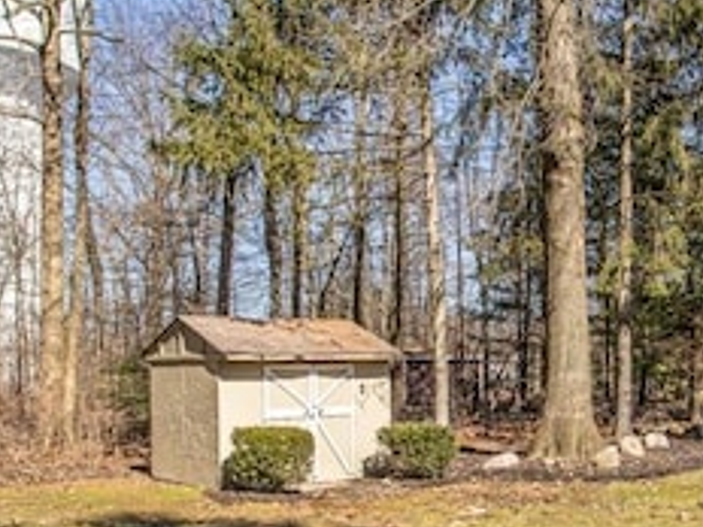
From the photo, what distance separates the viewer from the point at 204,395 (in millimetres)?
14734

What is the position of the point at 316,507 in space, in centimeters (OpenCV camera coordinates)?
(-40, 302, 1165)

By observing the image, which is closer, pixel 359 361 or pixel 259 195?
pixel 359 361

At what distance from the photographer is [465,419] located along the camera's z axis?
78.5 feet

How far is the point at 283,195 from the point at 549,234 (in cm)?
877

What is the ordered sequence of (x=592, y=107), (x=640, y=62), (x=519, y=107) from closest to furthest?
1. (x=519, y=107)
2. (x=592, y=107)
3. (x=640, y=62)

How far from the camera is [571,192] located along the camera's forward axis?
13483 millimetres

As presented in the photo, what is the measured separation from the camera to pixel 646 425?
20.3 m

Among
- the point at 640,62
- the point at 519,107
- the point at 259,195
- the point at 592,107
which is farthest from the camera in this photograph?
the point at 259,195

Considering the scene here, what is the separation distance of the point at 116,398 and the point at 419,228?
10.8 metres

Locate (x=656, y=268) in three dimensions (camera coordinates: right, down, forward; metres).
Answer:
(5.77, 0.04, 17.15)

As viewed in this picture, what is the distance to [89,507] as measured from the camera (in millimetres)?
12226

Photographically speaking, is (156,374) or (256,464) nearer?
(256,464)

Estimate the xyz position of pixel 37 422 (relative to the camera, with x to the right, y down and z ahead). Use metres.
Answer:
(-5.50, 2.99, 18.56)

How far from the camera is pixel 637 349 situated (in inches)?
833

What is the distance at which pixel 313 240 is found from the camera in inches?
817

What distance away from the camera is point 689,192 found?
57.9 feet

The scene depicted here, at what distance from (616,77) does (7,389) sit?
18060mm

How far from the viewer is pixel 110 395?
2121 centimetres

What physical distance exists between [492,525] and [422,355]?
15857mm

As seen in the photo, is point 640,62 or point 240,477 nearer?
point 240,477

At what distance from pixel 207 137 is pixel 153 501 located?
7848 mm

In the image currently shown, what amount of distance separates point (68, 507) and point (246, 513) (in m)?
2.38
